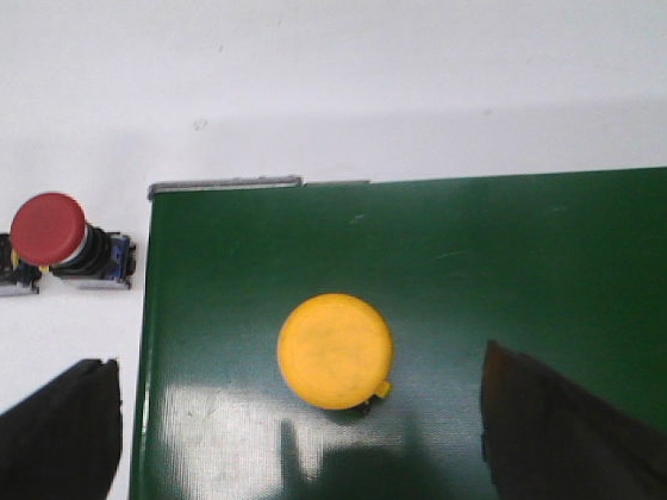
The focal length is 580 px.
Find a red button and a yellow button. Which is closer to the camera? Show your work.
Red button: pixel (48, 232), depth ≈ 29.2 cm
Yellow button: pixel (336, 342), depth ≈ 21.1 cm
Comparison: 21.1 < 29.2
Answer: yellow button
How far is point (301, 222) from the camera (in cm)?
28.5
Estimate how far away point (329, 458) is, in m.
0.254
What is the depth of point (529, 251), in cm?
26.9
